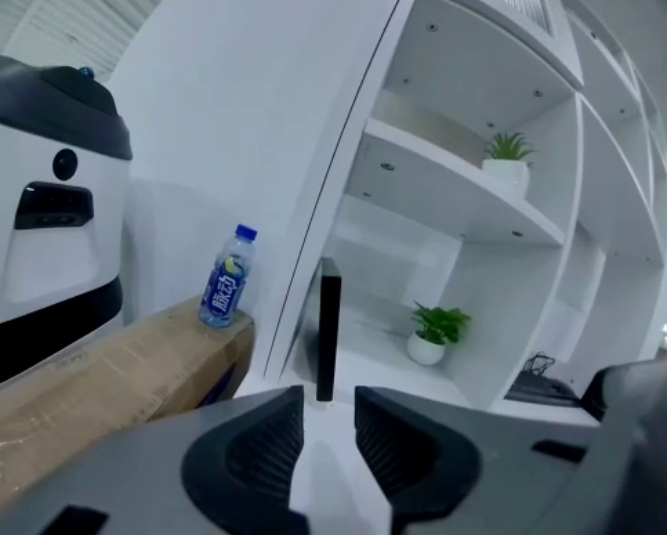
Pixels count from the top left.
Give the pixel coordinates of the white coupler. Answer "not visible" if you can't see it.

not visible

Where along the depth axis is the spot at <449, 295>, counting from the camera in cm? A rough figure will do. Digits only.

38

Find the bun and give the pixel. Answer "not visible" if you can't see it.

not visible

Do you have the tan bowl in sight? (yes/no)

No

